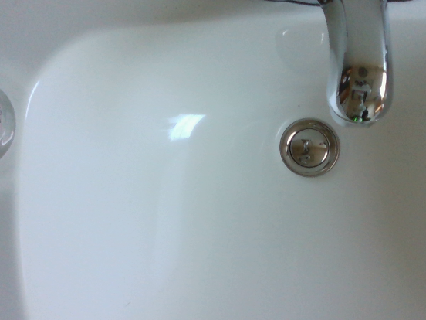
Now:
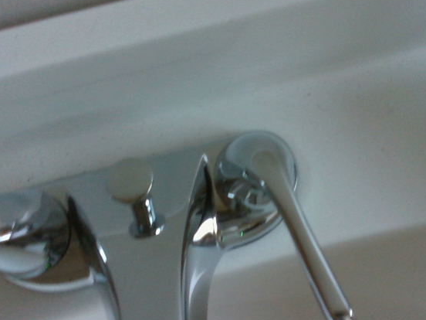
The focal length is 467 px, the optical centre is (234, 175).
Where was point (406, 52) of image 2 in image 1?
out of view
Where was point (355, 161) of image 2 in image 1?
out of view
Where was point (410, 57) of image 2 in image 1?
out of view
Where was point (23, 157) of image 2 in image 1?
out of view
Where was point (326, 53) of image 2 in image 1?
out of view
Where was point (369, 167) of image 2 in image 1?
out of view
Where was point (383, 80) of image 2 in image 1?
out of view
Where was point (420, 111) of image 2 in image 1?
out of view
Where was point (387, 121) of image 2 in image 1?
out of view
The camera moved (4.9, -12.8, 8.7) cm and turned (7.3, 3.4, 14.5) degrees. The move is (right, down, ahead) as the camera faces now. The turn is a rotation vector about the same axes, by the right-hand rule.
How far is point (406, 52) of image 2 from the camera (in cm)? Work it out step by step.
Match in image 1: out of view, so can't triangulate
Depth by eye ~ 24.9 cm
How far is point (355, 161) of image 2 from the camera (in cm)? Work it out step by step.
Match in image 1: out of view, so can't triangulate
Depth by eye ~ 24.2 cm
